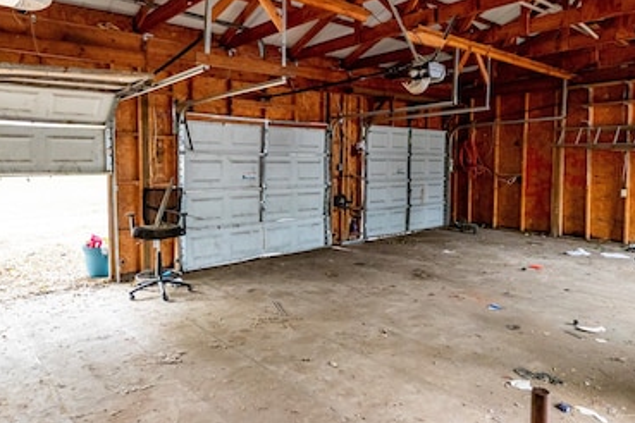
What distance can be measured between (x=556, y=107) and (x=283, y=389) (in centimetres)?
803

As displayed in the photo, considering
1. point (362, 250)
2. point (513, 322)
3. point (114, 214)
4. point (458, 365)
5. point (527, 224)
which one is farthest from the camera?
point (527, 224)

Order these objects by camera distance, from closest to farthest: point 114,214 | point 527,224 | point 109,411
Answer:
1. point 109,411
2. point 114,214
3. point 527,224

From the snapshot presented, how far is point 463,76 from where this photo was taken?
952 centimetres

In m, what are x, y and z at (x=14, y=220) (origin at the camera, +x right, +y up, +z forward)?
(-7.11, -0.19, 10.18)

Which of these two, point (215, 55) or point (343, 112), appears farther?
point (343, 112)

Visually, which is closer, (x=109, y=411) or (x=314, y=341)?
(x=109, y=411)

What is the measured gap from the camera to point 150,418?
8.67 feet

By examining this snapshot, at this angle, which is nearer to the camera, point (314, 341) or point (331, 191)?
point (314, 341)

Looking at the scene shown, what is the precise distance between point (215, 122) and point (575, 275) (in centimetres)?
529

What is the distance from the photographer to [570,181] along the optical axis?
333 inches

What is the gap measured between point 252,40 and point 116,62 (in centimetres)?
171

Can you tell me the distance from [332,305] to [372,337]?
36.1 inches

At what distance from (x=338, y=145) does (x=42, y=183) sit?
1421 cm

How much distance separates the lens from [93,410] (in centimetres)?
273

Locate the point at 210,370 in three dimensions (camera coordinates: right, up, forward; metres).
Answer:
(-0.77, -1.13, 3.22)

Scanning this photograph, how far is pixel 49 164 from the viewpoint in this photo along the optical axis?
472 centimetres

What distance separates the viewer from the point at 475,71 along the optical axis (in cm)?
917

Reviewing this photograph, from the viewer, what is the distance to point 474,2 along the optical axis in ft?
14.5

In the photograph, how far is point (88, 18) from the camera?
4.91m

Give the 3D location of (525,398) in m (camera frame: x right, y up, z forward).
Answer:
(1.31, -1.17, 2.86)

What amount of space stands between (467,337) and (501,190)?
255 inches

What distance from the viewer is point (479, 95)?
9.74 metres
